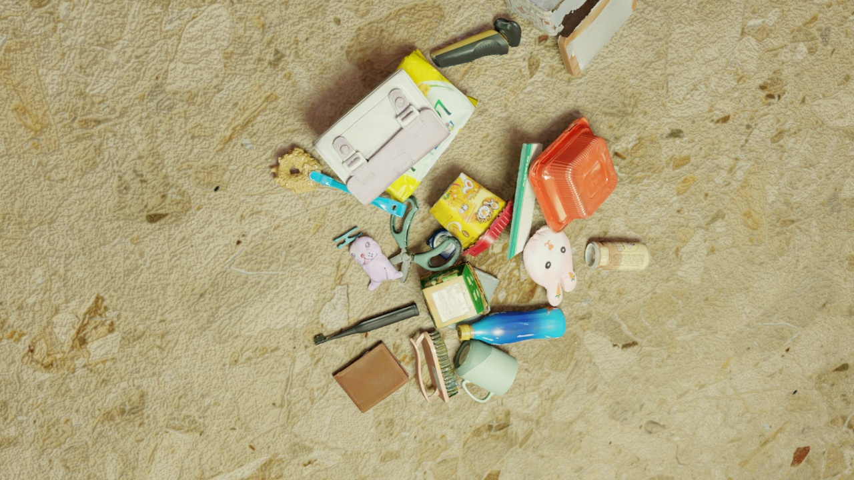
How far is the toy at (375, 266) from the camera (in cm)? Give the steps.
Edges: (361, 236), (383, 281)
Real size ≈ 9.6 cm
Apparent size = √((383 − 361)² + (281 − 236)²) = 50 px
Focal length ≈ 610 px
Depth = focal length × real size / apparent size = 610 × 9.6 / 50 = 117.1 cm
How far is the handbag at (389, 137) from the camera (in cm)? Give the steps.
Edges: (336, 175), (426, 98)
Real size ≈ 20.0 cm
Apparent size = √((426 − 336)² + (175 − 98)²) = 118 px
Depth = focal length × real size / apparent size = 610 × 20.0 / 118 = 103.4 cm
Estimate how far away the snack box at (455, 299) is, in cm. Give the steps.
Edges: (426, 305), (483, 286)
Real size ≈ 11.1 cm
Apparent size = √((483 − 426)² + (305 − 286)²) = 60 px
Depth = focal length × real size / apparent size = 610 × 11.1 / 60 = 112.8 cm
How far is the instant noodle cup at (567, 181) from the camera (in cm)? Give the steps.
Edges: (540, 209), (607, 145)
Real size ≈ 17.2 cm
Apparent size = √((607 − 540)² + (209 − 145)²) = 93 px
Depth = focal length × real size / apparent size = 610 × 17.2 / 93 = 112.8 cm
